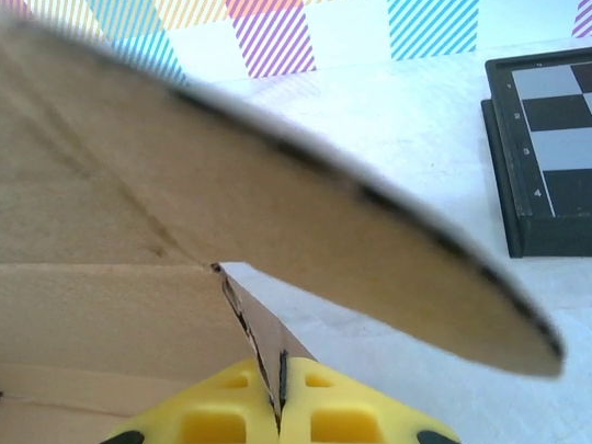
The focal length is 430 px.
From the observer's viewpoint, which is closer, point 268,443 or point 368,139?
point 268,443

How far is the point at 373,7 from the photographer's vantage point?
0.456m

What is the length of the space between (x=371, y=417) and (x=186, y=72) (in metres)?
0.557

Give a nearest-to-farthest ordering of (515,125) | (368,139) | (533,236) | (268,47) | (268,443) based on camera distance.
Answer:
(268,443) → (533,236) → (515,125) → (368,139) → (268,47)

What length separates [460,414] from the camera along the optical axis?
0.235 metres

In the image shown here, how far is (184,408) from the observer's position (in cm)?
6.9

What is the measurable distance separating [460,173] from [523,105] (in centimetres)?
6.6

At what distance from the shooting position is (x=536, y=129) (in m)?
0.310

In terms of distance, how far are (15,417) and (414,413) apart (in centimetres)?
29.5

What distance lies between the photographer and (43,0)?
0.513 metres

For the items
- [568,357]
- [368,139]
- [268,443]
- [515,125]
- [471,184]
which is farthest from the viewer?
[368,139]

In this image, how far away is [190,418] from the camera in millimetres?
68

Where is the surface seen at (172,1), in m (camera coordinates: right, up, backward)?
(-0.143, 0.255, -0.488)

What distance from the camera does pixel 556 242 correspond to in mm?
274

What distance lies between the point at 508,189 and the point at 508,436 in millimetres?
170

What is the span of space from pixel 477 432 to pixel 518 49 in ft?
1.275

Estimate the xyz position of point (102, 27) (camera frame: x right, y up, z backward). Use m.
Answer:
(-0.244, 0.245, -0.527)

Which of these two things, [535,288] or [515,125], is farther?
[515,125]

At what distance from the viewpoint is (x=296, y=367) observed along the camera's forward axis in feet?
0.277

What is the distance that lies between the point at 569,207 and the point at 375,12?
0.302m

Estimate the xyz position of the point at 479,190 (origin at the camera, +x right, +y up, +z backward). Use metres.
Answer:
(0.141, 0.024, -0.339)

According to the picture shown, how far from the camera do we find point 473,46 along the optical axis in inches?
18.45

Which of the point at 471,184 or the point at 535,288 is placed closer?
the point at 535,288
